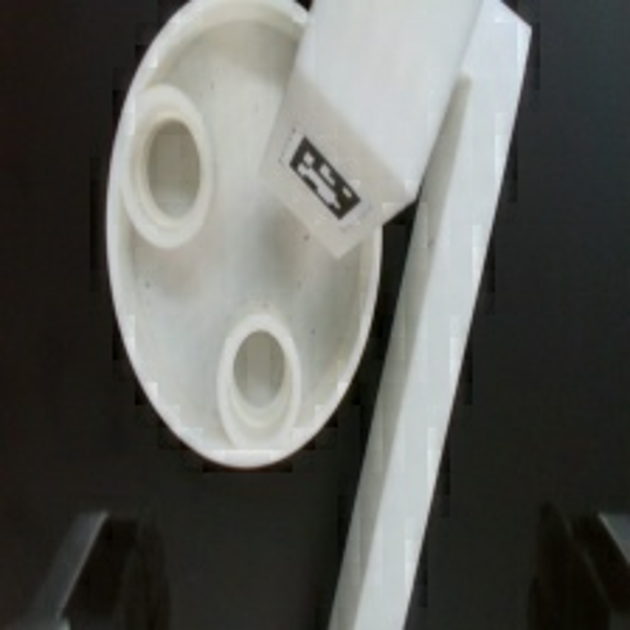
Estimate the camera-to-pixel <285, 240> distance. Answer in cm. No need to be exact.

19 centimeters

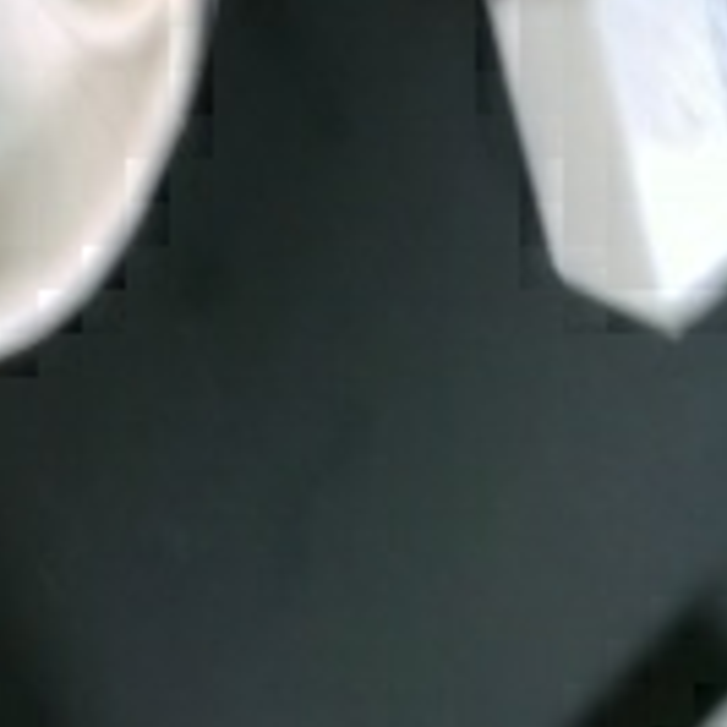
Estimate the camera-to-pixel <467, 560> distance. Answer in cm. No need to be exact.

20 centimeters

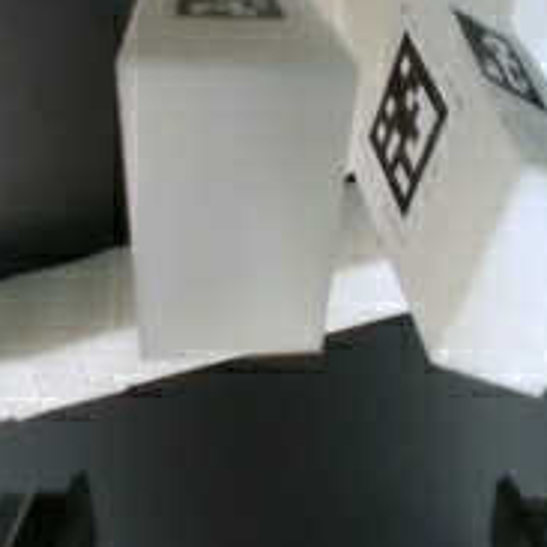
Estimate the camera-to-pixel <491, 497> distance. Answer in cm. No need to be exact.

33 centimeters

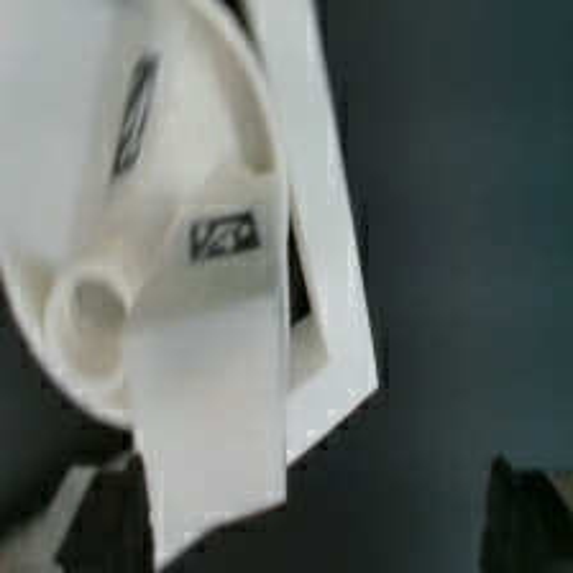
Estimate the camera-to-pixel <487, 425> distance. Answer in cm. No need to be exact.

26 centimeters

